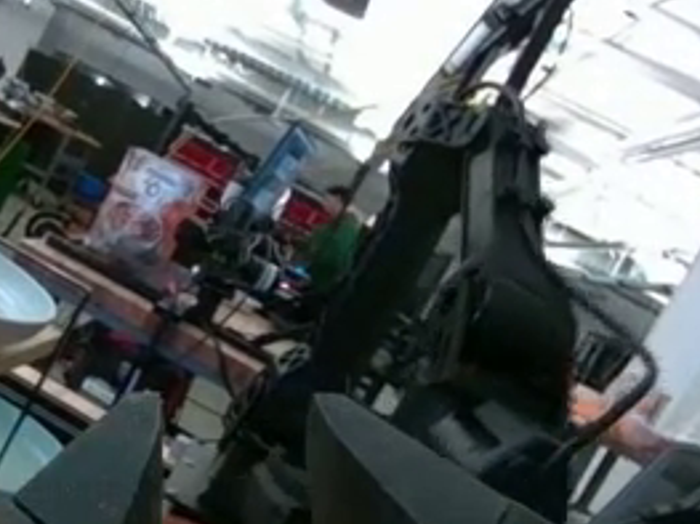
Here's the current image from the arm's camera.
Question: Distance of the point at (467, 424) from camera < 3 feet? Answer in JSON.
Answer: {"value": true}

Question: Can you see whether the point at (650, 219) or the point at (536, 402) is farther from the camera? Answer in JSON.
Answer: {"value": "point at (650, 219)"}

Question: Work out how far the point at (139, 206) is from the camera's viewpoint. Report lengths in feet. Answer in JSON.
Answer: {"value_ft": 7.3}

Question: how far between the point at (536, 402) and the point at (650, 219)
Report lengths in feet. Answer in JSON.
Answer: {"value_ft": 15.2}

